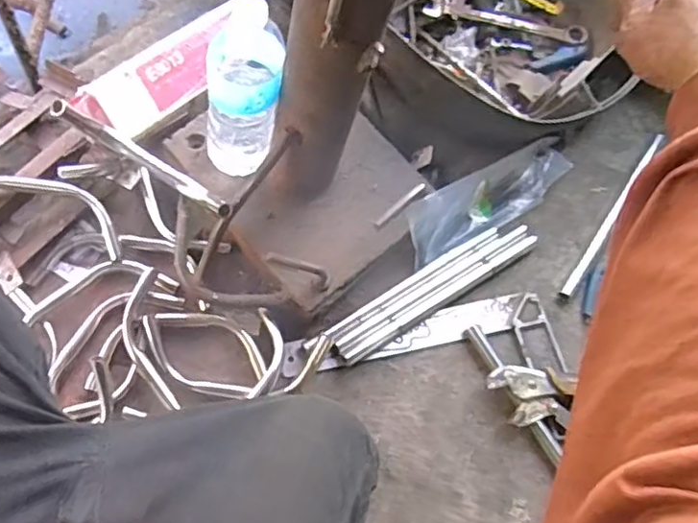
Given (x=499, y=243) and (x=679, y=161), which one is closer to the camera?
(x=679, y=161)

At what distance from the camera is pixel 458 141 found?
89.6 centimetres

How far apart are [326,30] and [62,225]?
45.3 cm

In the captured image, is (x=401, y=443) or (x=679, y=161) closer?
(x=679, y=161)

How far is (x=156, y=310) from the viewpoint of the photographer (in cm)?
78.1

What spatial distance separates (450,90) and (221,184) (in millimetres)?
329

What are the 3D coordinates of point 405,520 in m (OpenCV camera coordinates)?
(0.062, 0.304, 0.751)

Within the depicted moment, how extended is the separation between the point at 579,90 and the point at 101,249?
0.652 metres

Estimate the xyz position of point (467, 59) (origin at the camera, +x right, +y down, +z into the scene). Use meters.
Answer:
(0.165, -0.294, 0.960)

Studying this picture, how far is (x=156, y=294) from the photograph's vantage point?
787mm

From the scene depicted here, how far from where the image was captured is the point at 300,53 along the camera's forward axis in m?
0.594

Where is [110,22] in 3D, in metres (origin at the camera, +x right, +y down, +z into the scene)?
(-0.470, -0.469, 1.187)

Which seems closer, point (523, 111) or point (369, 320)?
point (369, 320)

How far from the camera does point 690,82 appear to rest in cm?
37.1

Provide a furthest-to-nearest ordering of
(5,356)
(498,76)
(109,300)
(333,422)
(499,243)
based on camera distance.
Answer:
(498,76) > (499,243) > (109,300) > (333,422) > (5,356)

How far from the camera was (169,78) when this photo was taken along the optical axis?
0.804 m

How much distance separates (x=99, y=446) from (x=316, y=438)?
21.8 centimetres

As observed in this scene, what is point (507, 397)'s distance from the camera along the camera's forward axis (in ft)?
2.626

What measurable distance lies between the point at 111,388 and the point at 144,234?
0.218 meters

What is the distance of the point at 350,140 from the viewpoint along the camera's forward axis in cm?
83.8

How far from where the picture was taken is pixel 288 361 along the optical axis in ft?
2.566

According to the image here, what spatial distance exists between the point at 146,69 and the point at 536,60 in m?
0.579

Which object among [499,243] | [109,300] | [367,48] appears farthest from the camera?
[499,243]
